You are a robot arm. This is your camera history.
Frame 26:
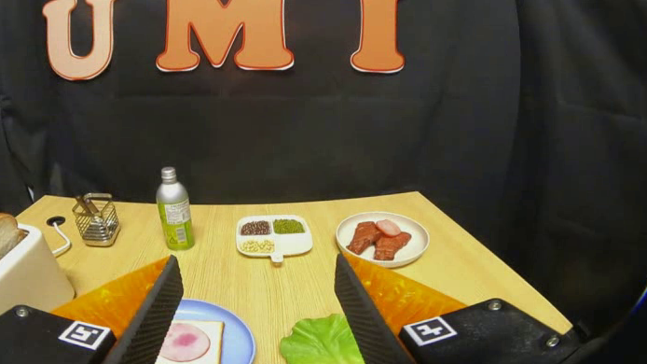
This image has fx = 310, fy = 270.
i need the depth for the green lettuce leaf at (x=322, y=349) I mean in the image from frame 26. About 37.0 cm
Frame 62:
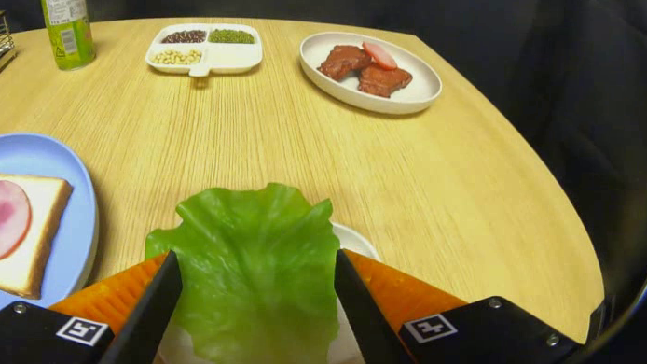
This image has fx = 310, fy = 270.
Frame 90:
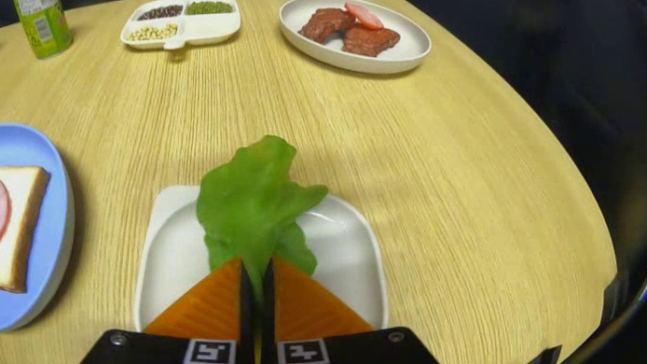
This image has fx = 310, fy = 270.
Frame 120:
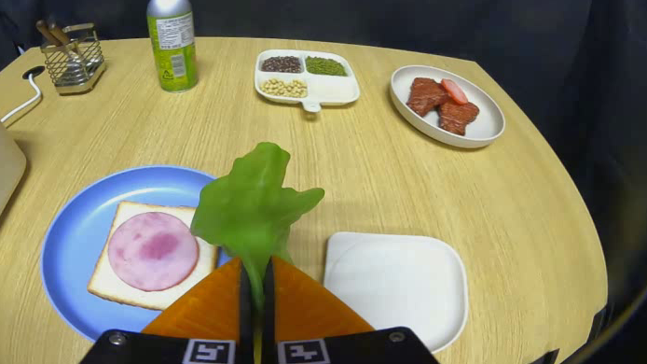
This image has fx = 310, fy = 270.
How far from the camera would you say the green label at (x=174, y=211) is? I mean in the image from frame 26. About 52.0 cm
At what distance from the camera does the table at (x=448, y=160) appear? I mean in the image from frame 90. About 25.8 cm
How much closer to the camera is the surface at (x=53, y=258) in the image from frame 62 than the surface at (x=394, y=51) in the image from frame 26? 61.9 cm
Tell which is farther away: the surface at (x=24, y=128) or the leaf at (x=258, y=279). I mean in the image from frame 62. The surface at (x=24, y=128)
